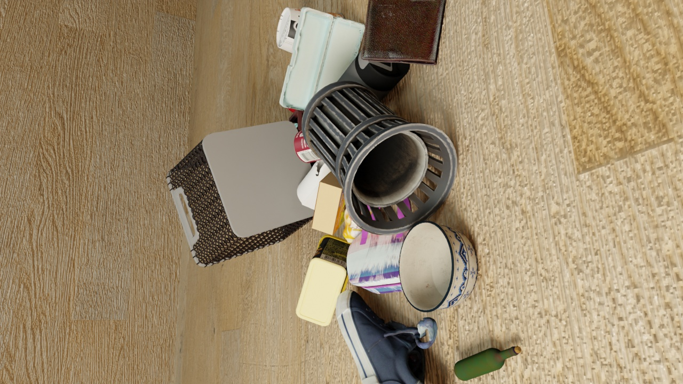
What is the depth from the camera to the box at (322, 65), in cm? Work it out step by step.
Edges: (303, 7), (303, 110)
Actual span across the line of sight ≈ 20.7 cm
Span in the image = 110 − 7 = 103 px
Focal length ≈ 490 px
Distance from the camera = focal length × actual span / span in the image = 490 × 20.7 / 103 = 98.5 cm
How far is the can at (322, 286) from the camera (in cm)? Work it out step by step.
Edges: (338, 238), (312, 323)
Actual span across the line of sight ≈ 16.1 cm
Span in the image = √((338 − 312)² + (323 − 238)²) = 89 px
Distance from the camera = focal length × actual span / span in the image = 490 × 16.1 / 89 = 88.6 cm
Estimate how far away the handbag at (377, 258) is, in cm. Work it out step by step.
Edges: (377, 234), (377, 293)
Actual span across the line of sight ≈ 9.2 cm
Span in the image = 293 − 234 = 59 px
Distance from the camera = focal length × actual span / span in the image = 490 × 9.2 / 59 = 76.4 cm
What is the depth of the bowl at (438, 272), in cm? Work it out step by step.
Edges: (430, 221), (430, 311)
Actual span across the line of sight ≈ 11.8 cm
Span in the image = 311 − 221 = 90 px
Distance from the camera = focal length × actual span / span in the image = 490 × 11.8 / 90 = 64.2 cm
